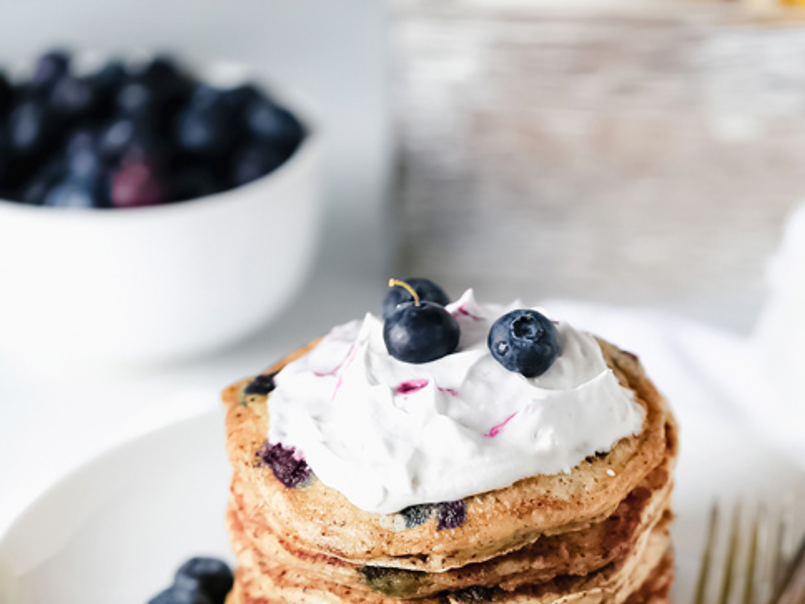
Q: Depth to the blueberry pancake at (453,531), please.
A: 58.5 cm.
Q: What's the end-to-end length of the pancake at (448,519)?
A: 9.6 cm.
